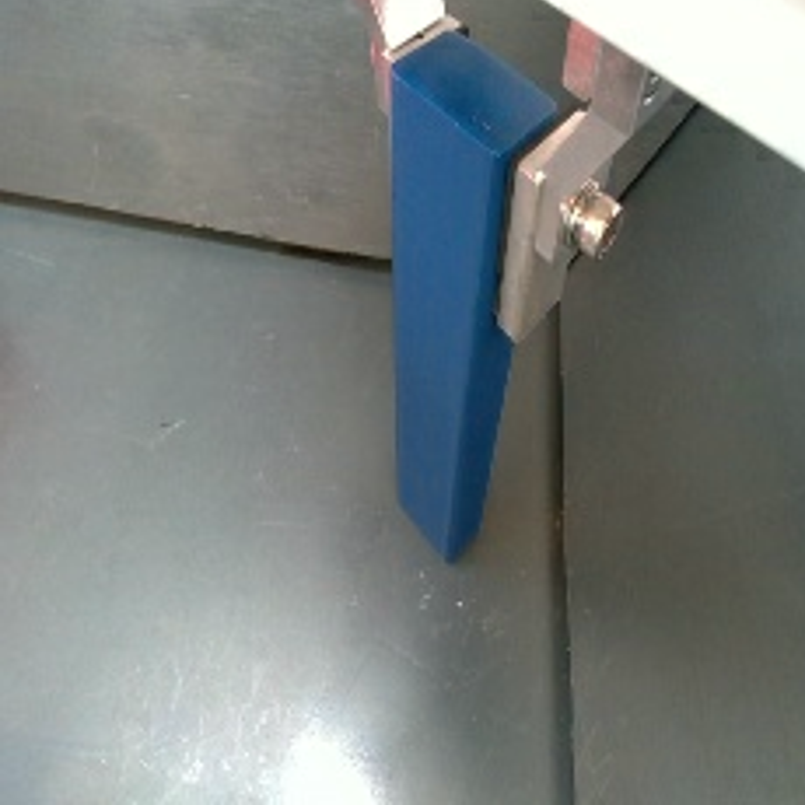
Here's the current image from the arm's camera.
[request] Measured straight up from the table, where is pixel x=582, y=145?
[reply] 14.8 centimetres
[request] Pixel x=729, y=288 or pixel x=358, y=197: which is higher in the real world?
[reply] pixel x=729, y=288
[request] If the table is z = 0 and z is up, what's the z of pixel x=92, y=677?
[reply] 0.0 centimetres
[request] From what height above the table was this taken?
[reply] 21.2 centimetres
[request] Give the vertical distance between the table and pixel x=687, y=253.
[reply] 5.5 centimetres
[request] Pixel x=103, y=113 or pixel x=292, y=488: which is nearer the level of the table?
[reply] pixel x=292, y=488
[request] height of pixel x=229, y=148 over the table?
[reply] 3.2 centimetres
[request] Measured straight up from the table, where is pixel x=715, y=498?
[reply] 5.2 centimetres
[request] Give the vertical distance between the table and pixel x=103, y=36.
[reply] 5.9 centimetres
